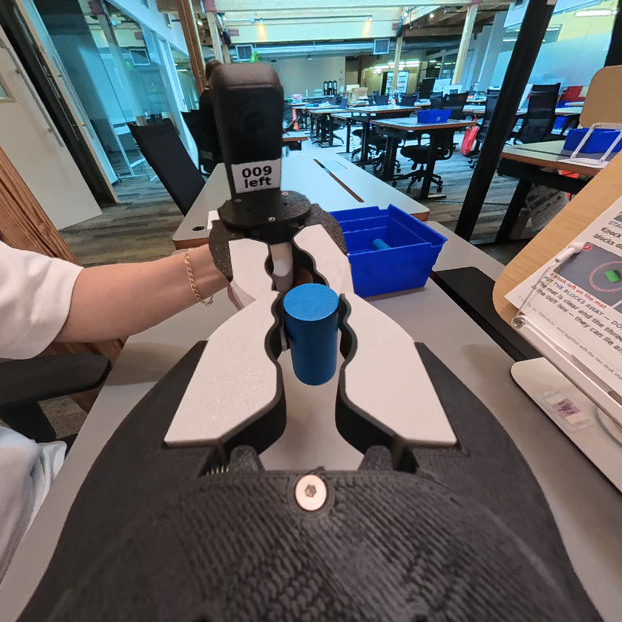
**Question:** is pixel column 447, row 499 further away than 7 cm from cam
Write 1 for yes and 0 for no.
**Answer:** 0

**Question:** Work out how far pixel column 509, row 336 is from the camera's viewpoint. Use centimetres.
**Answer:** 40.7 cm

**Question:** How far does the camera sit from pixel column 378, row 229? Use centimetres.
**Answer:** 63.1 cm

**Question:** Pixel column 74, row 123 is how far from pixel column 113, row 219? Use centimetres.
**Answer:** 126.5 cm

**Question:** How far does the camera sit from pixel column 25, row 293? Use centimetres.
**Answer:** 28.9 cm

